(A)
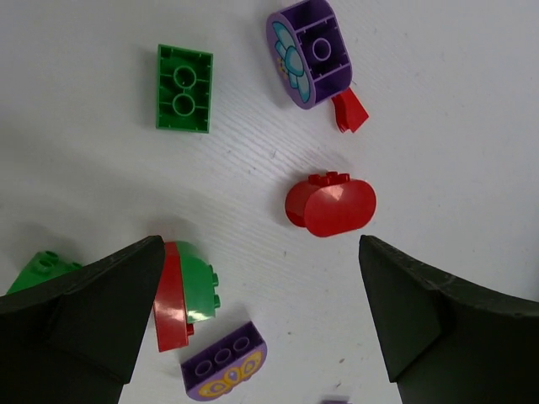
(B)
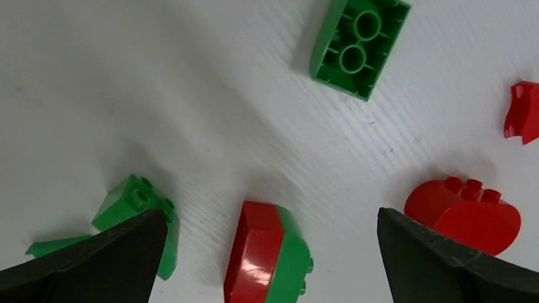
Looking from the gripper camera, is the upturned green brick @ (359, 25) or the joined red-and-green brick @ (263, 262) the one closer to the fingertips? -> joined red-and-green brick
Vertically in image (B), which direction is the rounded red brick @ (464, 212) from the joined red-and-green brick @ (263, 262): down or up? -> up
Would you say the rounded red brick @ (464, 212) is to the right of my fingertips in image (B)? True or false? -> true
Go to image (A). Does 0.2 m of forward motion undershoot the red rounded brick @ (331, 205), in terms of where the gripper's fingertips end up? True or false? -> false
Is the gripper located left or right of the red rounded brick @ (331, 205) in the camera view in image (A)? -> left
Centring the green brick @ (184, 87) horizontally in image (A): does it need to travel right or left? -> right
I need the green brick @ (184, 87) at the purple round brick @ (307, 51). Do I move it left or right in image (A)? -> right
